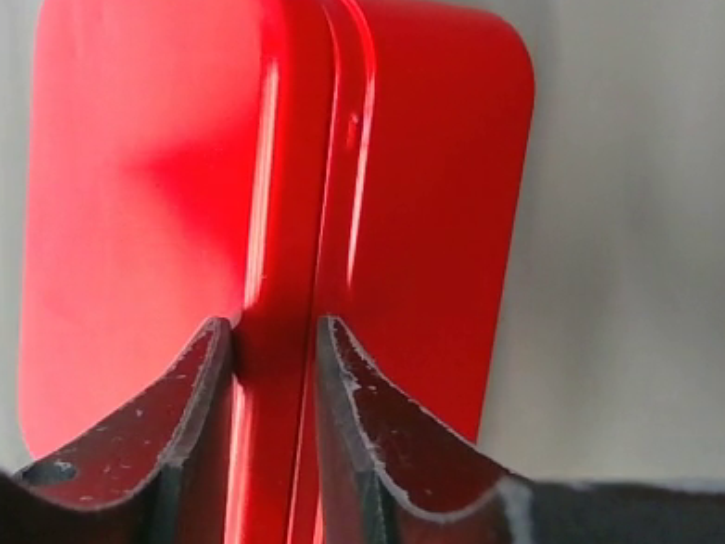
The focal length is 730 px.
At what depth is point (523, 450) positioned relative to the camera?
0.19 m

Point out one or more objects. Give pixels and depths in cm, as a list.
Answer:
- tray (436, 192): 15.8 cm
- lid (149, 192): 17.8 cm

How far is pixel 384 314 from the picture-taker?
0.16 m

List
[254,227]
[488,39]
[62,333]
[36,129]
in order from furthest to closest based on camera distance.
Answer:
[36,129]
[62,333]
[488,39]
[254,227]

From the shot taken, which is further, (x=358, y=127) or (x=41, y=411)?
(x=41, y=411)

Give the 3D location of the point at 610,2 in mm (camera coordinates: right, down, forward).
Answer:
(53, -58, 159)

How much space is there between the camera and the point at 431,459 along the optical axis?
0.08 m

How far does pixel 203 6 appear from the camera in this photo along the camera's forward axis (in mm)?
153

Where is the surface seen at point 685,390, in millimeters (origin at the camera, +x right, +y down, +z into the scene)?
(66, 24, 156)

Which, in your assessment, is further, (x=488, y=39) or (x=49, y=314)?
(x=49, y=314)

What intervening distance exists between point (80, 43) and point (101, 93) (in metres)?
0.03

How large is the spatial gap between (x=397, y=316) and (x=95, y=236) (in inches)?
4.04

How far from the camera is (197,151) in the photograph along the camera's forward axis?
0.16m

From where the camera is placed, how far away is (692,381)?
155 mm

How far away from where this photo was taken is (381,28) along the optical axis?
0.460 feet

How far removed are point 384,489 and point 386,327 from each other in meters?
0.09

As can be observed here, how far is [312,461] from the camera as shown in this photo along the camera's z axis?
157mm

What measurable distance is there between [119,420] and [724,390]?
4.64 inches
